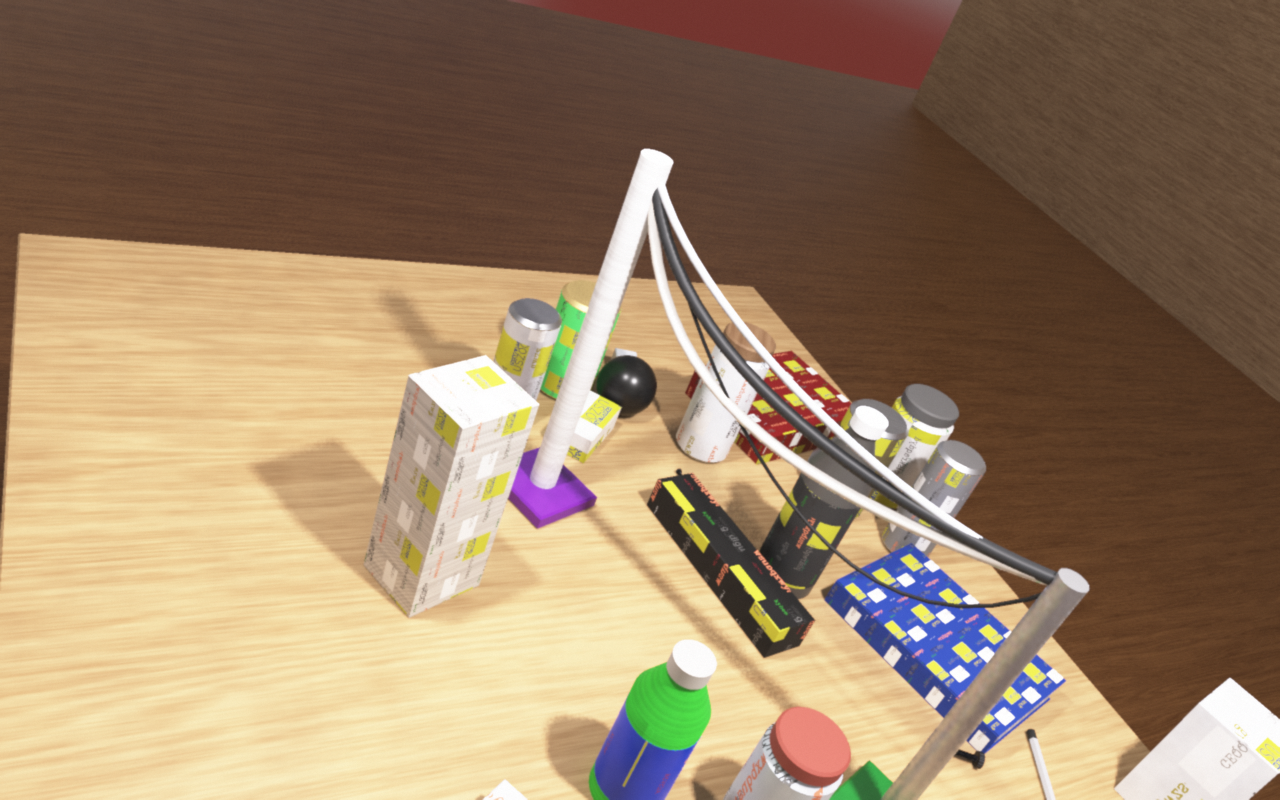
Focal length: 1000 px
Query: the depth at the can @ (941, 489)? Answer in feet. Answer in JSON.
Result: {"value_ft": 3.3}
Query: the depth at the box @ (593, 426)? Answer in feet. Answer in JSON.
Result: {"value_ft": 3.4}
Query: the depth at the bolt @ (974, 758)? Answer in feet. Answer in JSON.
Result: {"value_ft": 2.8}
